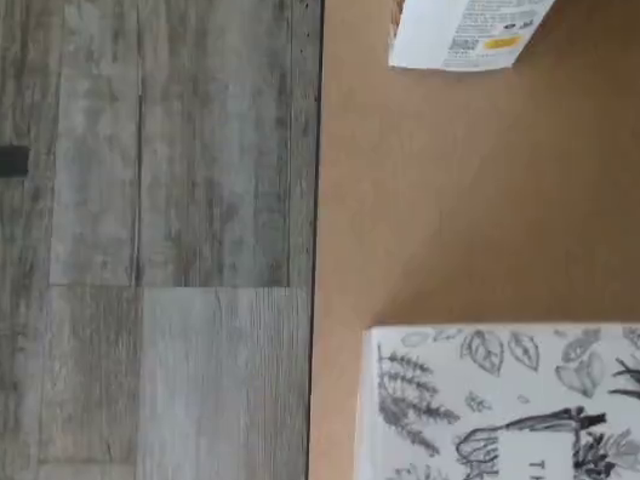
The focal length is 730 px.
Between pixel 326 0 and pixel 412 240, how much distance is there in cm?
12.3

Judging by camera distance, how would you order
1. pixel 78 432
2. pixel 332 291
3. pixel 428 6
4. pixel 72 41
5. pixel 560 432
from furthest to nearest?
pixel 72 41
pixel 78 432
pixel 332 291
pixel 428 6
pixel 560 432

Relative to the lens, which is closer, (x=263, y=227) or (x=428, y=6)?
(x=428, y=6)

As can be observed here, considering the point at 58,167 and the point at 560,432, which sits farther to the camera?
the point at 58,167

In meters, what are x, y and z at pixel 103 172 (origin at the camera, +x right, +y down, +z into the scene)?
(-0.124, -0.038, 0.420)

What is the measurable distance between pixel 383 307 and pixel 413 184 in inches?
2.32

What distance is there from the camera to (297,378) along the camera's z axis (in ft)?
1.324

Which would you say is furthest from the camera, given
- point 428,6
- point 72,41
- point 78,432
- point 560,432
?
point 72,41

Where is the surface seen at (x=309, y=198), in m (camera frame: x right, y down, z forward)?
(-0.006, -0.024, 0.417)

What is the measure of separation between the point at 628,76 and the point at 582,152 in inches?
1.65

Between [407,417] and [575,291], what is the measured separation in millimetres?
207

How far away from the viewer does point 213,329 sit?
408 mm

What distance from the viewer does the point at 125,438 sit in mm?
400

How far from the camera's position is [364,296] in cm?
33.6

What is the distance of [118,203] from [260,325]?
0.107 m

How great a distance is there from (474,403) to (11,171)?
1.148 feet

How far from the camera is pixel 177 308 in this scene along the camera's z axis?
40.9 centimetres

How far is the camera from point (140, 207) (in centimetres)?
41.7

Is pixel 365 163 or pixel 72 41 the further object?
pixel 72 41

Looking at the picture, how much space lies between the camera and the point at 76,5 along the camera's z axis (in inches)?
17.11

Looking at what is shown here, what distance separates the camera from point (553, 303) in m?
0.332

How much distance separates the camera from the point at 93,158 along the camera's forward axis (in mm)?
422

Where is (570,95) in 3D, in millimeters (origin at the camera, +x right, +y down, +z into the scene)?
(117, -67, 344)
